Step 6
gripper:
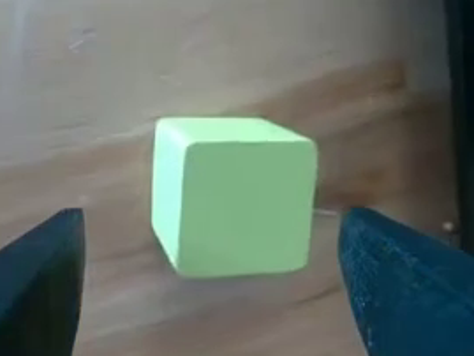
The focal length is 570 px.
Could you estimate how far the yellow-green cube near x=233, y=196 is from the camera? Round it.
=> 12cm
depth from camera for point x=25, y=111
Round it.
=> 13cm
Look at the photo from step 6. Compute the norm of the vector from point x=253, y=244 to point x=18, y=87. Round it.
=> 7cm
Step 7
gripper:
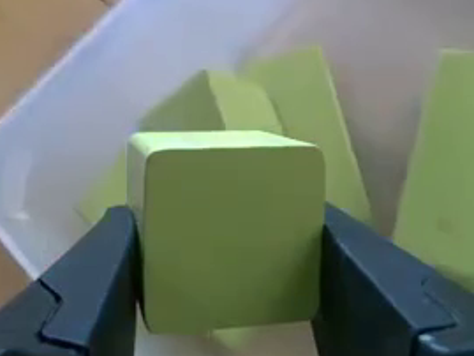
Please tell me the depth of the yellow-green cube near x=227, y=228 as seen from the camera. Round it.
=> 9cm
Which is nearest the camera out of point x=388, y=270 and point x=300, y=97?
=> point x=388, y=270
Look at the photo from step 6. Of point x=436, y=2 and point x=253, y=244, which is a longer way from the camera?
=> point x=436, y=2
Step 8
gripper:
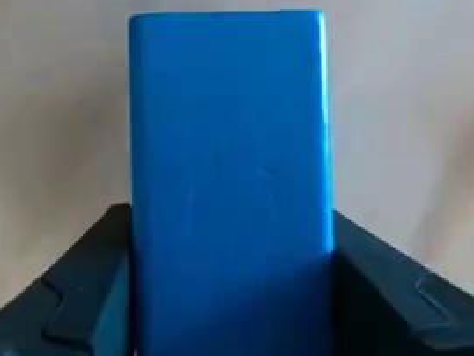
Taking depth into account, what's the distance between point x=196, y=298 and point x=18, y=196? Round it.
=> 6cm
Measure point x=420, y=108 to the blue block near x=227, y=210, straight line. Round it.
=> 7cm
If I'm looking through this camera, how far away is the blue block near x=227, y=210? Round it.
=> 8cm
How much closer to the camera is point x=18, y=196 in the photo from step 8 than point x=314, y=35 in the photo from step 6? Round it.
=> 4cm
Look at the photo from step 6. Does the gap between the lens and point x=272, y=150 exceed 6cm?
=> yes
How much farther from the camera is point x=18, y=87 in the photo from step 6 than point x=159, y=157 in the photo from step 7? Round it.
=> 5cm
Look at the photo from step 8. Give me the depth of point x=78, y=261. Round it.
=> 8cm
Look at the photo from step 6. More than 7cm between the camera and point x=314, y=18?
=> yes
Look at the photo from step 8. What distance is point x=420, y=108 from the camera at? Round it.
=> 14cm
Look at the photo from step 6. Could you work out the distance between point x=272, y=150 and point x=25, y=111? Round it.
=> 6cm
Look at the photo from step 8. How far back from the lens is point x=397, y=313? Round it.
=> 7cm
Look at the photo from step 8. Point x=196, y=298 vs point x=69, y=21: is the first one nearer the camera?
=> yes
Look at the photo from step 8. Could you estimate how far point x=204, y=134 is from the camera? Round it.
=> 8cm
